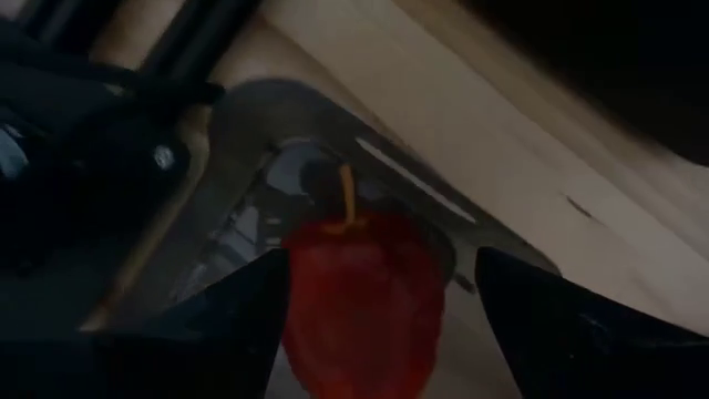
### In gripper-forward terms, how far away is the glossy red apple at (363, 298) from the tips? I need it in m. Number only.
0.016

### Which direction along the image's vertical axis must the gripper shift to point at the glossy red apple at (363, 298)?
down

